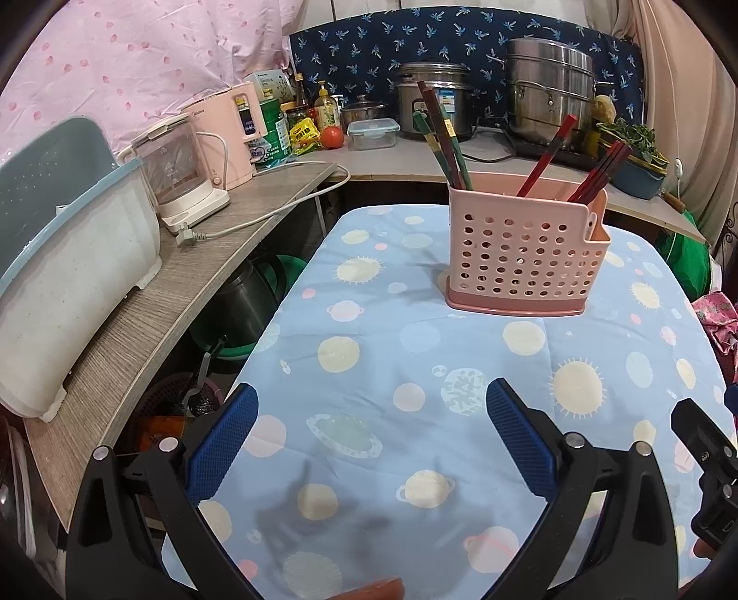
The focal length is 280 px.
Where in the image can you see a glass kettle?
[180, 180]

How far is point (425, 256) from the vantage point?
0.40m

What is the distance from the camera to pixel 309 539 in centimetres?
16.2

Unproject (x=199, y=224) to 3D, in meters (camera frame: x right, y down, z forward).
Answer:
(-0.324, -0.143, 0.455)

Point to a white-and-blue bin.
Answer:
(69,277)

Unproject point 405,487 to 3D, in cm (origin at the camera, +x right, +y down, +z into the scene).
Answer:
(2.9, 15.0, 19.0)

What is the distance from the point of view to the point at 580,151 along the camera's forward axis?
569 millimetres

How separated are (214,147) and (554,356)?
714 mm

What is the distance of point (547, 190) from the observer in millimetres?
251

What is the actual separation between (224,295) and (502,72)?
1.16m

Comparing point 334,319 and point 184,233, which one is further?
point 184,233

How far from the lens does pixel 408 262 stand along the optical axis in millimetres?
398

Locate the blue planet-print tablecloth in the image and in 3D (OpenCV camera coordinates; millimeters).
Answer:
(369, 351), at (0, 54, 295)

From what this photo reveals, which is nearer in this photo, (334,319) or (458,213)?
(458,213)

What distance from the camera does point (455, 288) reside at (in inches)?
12.19

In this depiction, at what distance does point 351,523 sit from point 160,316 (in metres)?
0.30

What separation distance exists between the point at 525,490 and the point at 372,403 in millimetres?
161

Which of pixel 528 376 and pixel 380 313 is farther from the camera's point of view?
pixel 380 313

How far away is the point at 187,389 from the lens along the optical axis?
1.637ft

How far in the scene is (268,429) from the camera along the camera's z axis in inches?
9.45

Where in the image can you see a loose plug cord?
[240, 226]

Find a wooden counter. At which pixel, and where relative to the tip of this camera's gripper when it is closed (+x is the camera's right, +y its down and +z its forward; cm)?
[152,296], offset (-30.1, -4.0, 17.9)

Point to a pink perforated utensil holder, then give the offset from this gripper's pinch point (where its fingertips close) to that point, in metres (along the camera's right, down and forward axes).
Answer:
[521, 259], offset (0.155, -0.076, 0.127)
